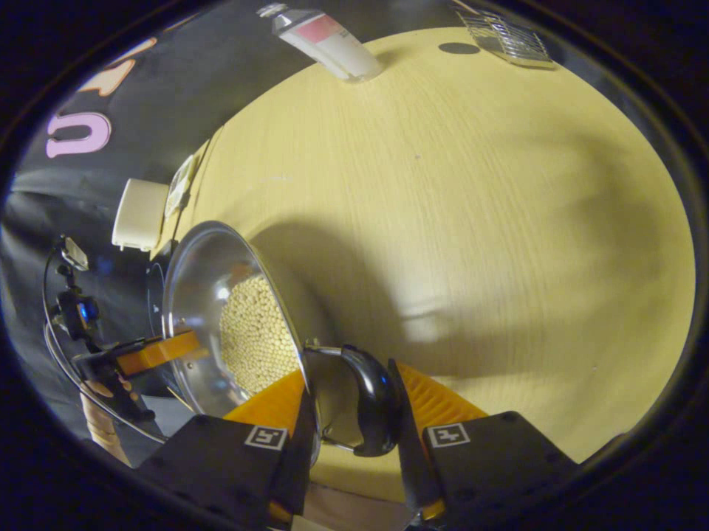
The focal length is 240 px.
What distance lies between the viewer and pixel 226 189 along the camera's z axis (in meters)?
0.323

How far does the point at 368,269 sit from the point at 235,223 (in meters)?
0.216

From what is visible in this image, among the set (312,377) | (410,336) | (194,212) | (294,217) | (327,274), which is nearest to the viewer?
(312,377)

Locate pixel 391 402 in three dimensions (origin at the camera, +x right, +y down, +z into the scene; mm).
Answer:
(17, 71, 91)

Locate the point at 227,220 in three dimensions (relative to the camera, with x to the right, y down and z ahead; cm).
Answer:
(-18.4, -7.5, 30.4)

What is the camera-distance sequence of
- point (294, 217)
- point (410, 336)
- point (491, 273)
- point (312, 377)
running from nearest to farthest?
1. point (312, 377)
2. point (491, 273)
3. point (410, 336)
4. point (294, 217)

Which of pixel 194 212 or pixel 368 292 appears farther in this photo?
pixel 194 212

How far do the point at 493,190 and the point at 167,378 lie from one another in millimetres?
645

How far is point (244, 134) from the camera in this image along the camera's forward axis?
1.078 ft

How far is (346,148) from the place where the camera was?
0.204 meters

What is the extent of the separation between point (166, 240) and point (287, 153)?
0.504m

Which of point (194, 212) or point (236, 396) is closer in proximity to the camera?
point (236, 396)

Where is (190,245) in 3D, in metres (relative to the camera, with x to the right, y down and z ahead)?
(-0.178, -0.025, 0.211)

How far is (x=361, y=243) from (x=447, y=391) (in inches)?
5.32

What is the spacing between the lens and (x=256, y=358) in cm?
23.0

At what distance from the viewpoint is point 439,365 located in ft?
0.475

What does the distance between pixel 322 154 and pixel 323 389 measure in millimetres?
236

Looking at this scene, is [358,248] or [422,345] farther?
[358,248]

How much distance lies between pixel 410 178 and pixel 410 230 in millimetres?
48

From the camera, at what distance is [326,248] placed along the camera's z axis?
0.204 m

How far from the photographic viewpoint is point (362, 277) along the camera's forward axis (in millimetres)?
183

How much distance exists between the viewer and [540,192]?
0.386ft

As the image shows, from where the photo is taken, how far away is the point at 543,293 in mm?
114
